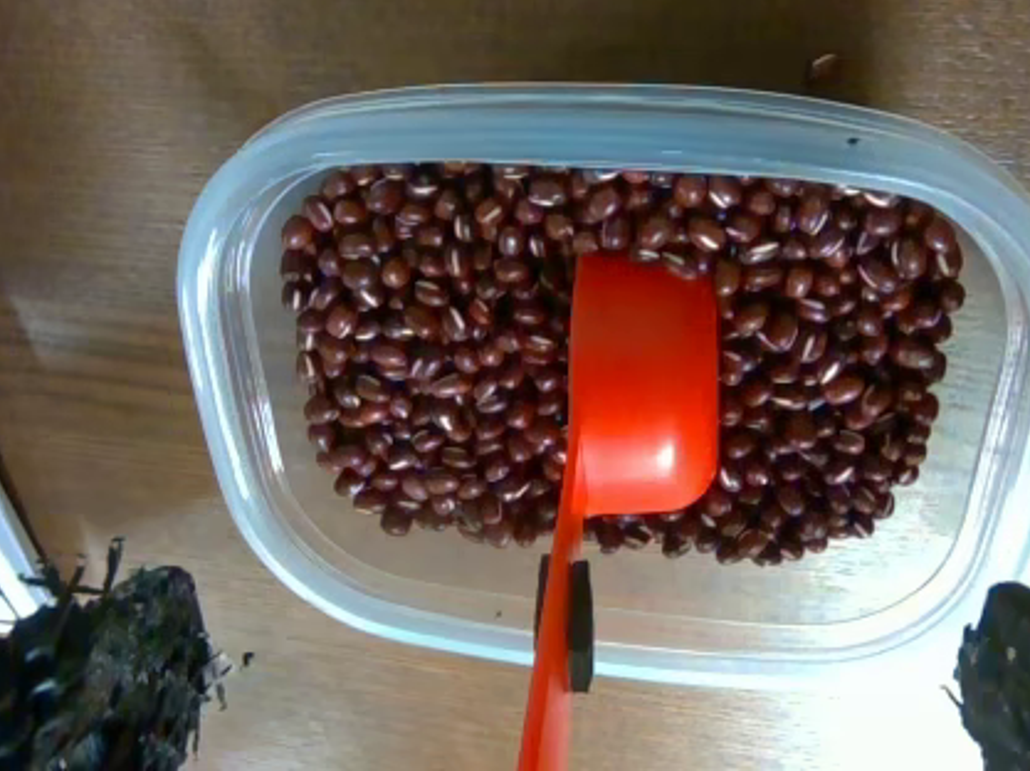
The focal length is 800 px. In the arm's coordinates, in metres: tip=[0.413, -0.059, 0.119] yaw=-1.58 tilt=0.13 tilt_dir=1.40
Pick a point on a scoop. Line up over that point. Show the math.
Scoop: at (643, 312)
Where the gripper would land: (640, 381)
Offset right in the image ≈ -0.001 m
Offset up in the image ≈ 0.010 m
Image right, in the arm's axes = (cos(yaw), sin(yaw)) = (cos(-1.58), sin(-1.58)) = (-0.009, -1.000)
Image up, in the arm's axes = (-sin(yaw), cos(yaw)) = (1.000, -0.009)
Move = offset right × image right + offset up × image up = -0.001 × (-0.009, -1.000) + 0.010 × (1.000, -0.009) = (0.010, 0.001) m
Goal = tip + move = (0.413, -0.059) + (0.010, 0.001) = (0.423, -0.058) m
Length of the move = √(0.010² + 0.001²) = 0.010 m
Lined up before moving (within 0.02 m)? 0.010 < 0.02, so yes
